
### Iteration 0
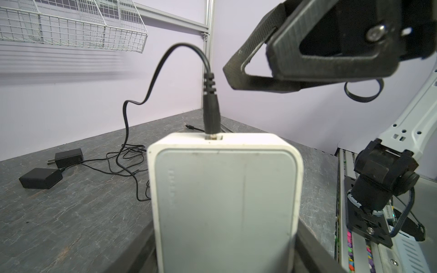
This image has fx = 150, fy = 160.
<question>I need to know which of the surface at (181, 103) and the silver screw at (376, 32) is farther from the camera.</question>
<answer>surface at (181, 103)</answer>
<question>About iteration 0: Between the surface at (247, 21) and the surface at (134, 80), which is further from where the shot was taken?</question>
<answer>surface at (247, 21)</answer>

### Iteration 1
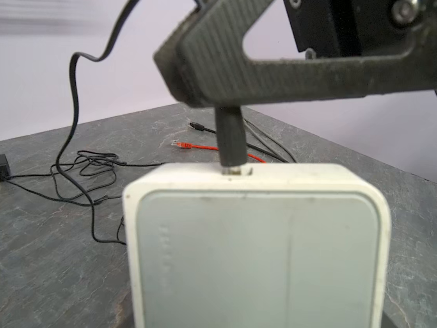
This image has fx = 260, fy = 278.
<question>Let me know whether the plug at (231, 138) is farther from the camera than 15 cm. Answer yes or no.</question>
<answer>no</answer>
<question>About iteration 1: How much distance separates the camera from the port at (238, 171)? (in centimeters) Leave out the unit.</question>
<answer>7.2</answer>
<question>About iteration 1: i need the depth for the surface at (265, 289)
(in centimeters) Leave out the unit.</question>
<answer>6.9</answer>
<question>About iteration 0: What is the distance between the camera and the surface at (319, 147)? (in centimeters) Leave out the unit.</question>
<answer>68.0</answer>
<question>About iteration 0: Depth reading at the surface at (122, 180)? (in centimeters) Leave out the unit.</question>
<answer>36.9</answer>
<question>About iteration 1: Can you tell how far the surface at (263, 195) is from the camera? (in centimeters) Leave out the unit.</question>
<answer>6.5</answer>
